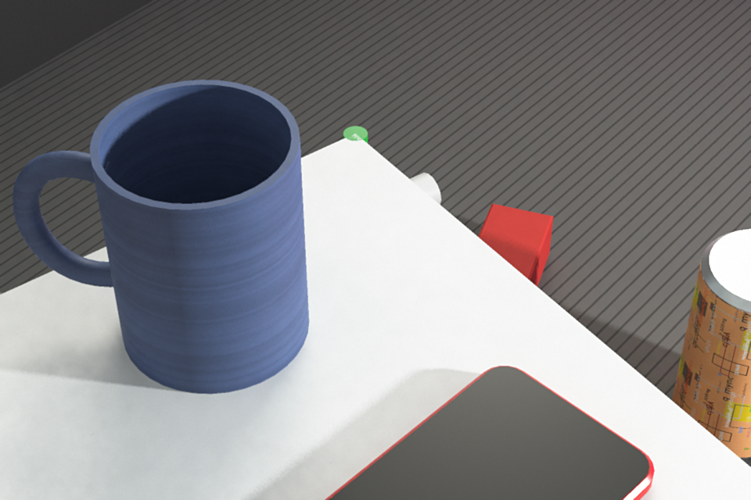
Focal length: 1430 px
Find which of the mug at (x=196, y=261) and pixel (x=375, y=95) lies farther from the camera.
pixel (x=375, y=95)
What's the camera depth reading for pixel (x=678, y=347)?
87.2 cm
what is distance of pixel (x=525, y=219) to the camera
90.7 cm
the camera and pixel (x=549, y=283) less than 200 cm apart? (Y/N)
Y
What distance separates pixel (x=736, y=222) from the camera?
95.7 cm
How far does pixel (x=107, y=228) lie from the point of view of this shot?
50.4 cm
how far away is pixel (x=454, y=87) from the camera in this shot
107.1 cm
